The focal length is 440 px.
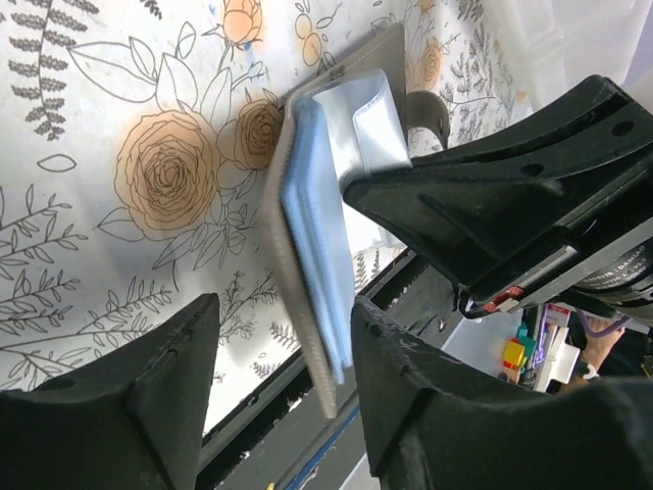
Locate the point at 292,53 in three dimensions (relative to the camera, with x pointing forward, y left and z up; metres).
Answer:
(0.166, 0.013, 0.073)

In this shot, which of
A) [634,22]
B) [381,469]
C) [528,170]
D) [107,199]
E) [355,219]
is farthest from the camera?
[634,22]

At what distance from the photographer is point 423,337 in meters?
0.380

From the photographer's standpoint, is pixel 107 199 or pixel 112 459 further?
pixel 107 199

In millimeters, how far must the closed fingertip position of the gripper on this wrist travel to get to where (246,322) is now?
44

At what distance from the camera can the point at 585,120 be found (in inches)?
7.60

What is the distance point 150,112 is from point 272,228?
49mm

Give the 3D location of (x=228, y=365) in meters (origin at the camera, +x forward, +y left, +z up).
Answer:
(0.184, 0.042, -0.052)

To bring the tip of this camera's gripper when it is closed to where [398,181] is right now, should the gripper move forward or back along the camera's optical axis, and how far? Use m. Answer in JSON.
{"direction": "forward", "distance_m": 0.052}

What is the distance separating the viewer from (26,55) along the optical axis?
9.4 cm

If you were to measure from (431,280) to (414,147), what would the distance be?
13.4 centimetres

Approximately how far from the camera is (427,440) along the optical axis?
2.60 inches

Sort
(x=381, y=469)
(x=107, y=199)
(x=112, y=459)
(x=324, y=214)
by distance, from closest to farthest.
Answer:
(x=112, y=459), (x=381, y=469), (x=107, y=199), (x=324, y=214)

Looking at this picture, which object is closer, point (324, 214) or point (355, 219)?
point (324, 214)

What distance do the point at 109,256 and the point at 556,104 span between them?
0.645 ft

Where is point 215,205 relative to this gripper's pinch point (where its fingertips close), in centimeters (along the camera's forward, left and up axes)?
(0.6, 2.4, 3.4)

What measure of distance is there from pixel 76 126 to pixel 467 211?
0.534 feet

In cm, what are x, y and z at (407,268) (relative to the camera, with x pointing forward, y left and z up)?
(33.4, -6.0, -1.8)

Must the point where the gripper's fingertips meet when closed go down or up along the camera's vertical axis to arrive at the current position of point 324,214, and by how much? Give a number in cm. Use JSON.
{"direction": "up", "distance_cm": 3.0}

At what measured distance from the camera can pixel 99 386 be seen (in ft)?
0.227

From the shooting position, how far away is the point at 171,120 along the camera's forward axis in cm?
13.0

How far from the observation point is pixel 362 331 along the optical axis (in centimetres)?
12.0

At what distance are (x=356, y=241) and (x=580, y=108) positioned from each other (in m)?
0.116

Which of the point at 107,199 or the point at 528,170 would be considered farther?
the point at 528,170

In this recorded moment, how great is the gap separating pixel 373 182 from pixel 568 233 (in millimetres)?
84

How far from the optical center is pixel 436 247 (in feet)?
0.721

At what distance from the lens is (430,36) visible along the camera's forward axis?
0.253 m
